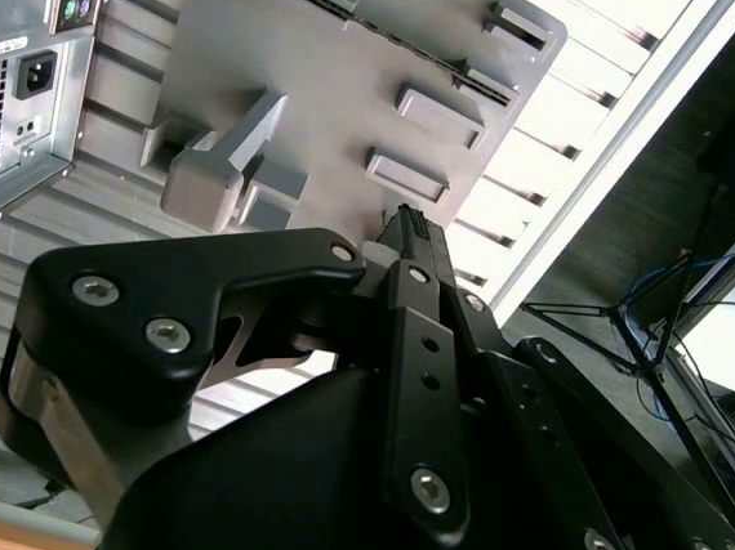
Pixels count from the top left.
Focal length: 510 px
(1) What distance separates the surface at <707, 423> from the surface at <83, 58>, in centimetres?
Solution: 133.4
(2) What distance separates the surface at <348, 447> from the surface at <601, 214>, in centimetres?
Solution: 134.4
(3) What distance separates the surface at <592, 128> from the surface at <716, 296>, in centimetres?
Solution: 113.2
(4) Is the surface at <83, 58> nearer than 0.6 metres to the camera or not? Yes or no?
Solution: yes
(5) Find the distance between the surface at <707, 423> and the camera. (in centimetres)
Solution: 113.2
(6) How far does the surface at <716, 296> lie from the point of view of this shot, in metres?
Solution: 1.217
